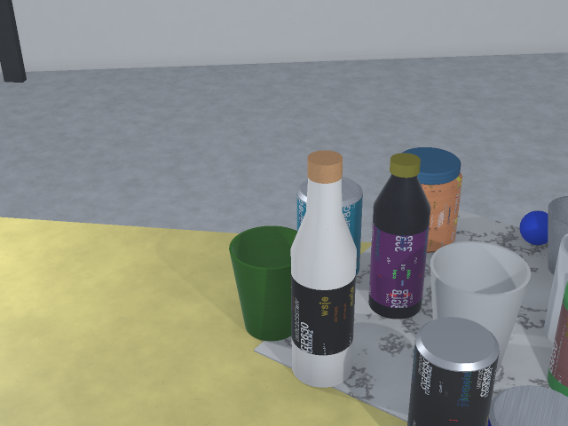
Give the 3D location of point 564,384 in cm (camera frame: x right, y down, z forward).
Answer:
(26.2, 16.0, 71.8)

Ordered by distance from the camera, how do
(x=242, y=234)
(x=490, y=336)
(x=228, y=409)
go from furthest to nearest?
(x=242, y=234), (x=228, y=409), (x=490, y=336)

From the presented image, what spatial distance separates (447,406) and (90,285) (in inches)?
18.31

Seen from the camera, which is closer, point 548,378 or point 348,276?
point 348,276

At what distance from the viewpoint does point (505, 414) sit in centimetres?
65.8

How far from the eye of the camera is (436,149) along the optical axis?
946mm

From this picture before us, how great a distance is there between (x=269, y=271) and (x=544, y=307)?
1.056 ft

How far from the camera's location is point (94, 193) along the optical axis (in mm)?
2724

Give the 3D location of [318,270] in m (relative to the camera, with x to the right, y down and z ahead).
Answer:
(0.030, 0.050, 0.674)

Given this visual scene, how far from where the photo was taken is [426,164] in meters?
0.910

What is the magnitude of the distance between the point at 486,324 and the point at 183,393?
0.962 feet

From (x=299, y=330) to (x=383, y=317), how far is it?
0.490ft

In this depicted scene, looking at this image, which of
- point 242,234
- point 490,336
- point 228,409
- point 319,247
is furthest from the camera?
point 242,234

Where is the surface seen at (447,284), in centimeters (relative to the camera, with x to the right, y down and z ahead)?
(14.8, 6.5, 69.5)

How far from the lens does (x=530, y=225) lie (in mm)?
937

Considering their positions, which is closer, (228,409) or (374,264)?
(228,409)

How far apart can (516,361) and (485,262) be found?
10.6 centimetres

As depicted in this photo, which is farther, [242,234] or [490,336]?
[242,234]

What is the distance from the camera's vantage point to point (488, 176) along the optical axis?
2.803 m

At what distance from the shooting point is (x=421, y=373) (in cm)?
61.0

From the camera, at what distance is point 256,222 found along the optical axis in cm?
253.7

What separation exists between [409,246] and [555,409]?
0.211m

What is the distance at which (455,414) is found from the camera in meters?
0.607
